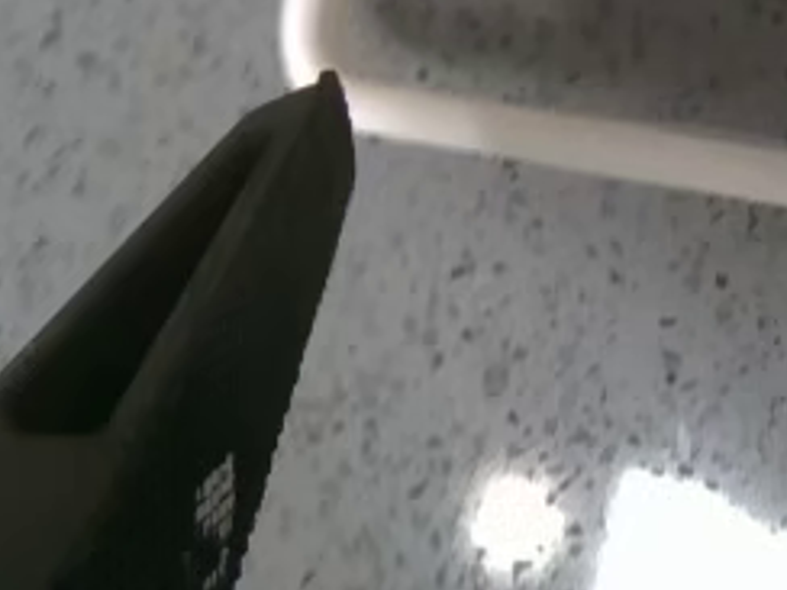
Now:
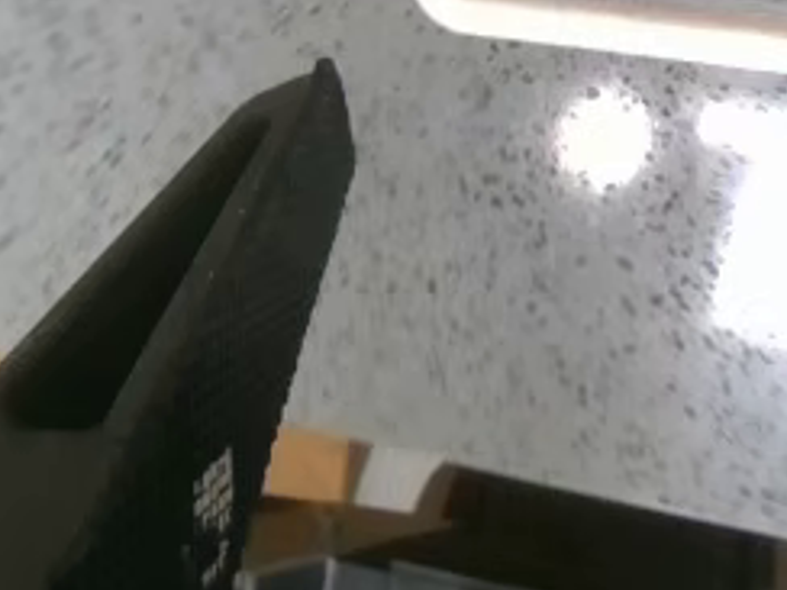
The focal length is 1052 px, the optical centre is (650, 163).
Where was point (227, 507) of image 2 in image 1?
on the gripper
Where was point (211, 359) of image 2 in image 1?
on the gripper
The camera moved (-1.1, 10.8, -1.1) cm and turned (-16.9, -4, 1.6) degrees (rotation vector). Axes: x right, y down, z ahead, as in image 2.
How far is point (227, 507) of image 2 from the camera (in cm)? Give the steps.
Match in image 1: it moves with the camera, so can't triangulate
Estimated depth ≈ 8.8 cm
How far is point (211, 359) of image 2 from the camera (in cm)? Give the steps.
Match in image 1: it moves with the camera, so can't triangulate
Estimated depth ≈ 8.3 cm
